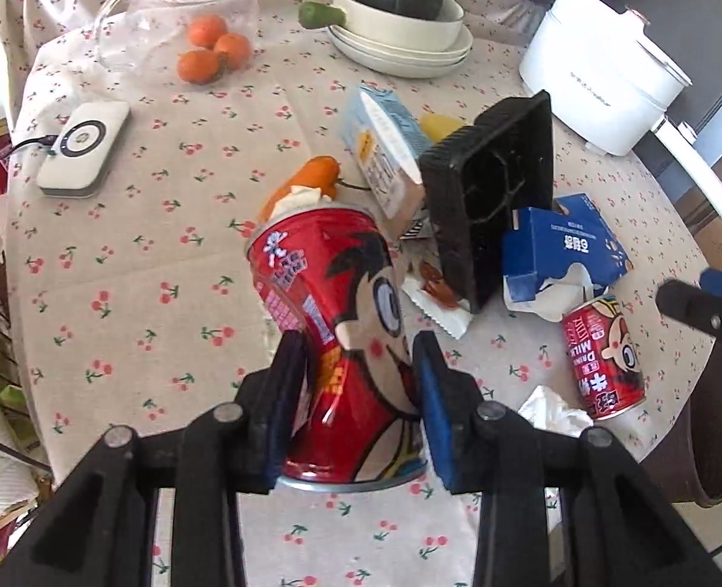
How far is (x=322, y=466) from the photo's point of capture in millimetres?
92

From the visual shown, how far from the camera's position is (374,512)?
182mm

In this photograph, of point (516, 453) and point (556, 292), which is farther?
point (556, 292)

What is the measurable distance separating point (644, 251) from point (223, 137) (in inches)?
17.98

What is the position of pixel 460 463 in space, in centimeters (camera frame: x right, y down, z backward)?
(2.0, 3.6, -6.9)

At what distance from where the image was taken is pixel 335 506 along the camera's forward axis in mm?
179

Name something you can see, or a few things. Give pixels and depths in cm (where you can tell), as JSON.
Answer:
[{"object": "held red milk can", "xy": [340, 346], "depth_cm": 10.1}, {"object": "tablecloth", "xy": [144, 304], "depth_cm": 19.6}, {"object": "brown trash bin", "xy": [721, 436]}]

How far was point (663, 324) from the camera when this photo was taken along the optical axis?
29.2 cm

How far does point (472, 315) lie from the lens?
23.8 centimetres

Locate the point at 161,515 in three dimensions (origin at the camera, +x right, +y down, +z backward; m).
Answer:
(-0.103, 0.121, -0.151)

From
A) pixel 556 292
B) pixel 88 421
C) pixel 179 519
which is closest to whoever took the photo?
pixel 179 519

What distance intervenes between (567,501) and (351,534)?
14.8 centimetres

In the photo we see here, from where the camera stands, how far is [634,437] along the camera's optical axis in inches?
8.98

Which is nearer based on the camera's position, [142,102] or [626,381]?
[626,381]

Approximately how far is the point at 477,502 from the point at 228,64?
0.411m

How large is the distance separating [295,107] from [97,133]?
17.5 centimetres

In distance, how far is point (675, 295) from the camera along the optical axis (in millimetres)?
135

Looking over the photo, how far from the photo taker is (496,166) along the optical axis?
19.2 cm
